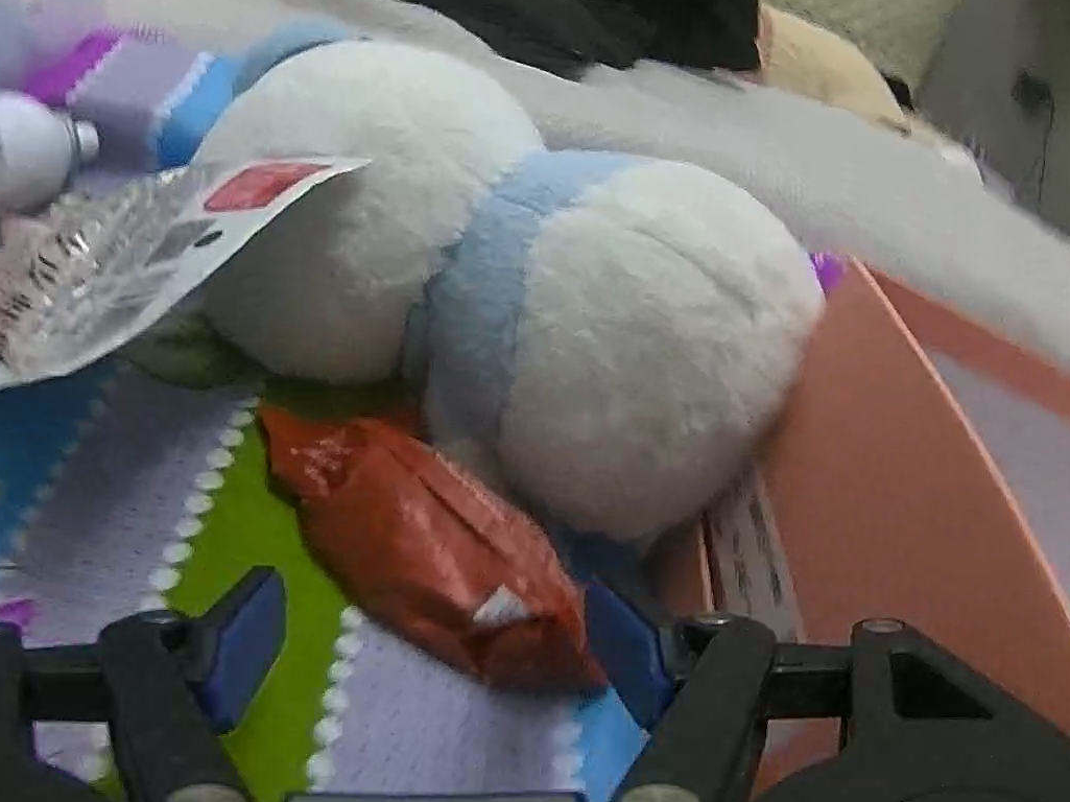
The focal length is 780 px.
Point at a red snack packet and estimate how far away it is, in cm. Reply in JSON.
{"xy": [425, 550], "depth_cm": 20.3}
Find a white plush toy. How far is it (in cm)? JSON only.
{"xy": [599, 324], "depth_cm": 20.6}
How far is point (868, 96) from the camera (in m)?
0.904
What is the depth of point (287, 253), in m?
0.247
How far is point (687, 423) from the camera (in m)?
0.205
